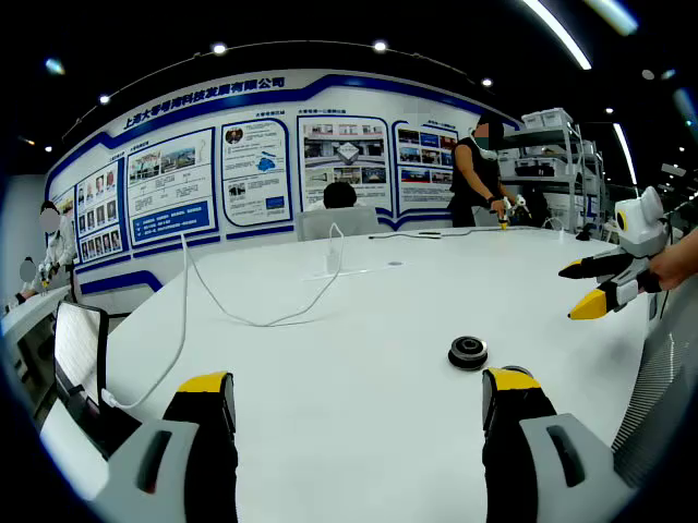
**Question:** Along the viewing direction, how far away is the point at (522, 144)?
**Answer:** approximately 198 centimetres

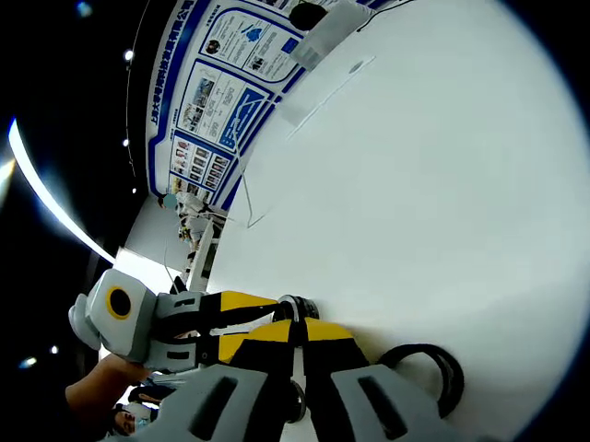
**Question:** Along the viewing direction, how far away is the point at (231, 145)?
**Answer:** approximately 250 centimetres

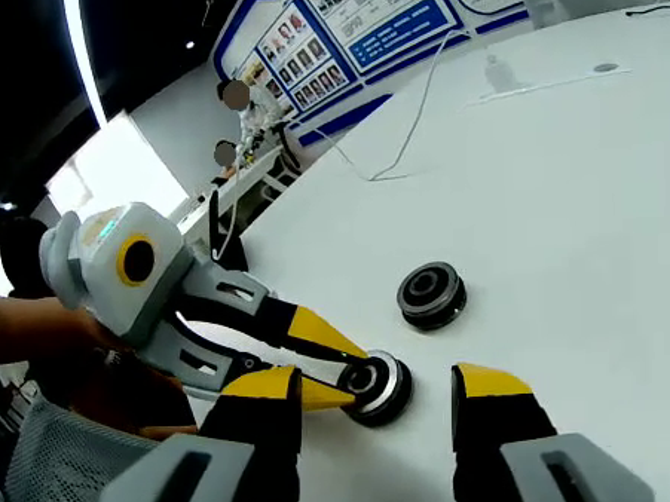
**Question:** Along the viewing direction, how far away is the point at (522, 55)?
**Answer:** approximately 51 centimetres

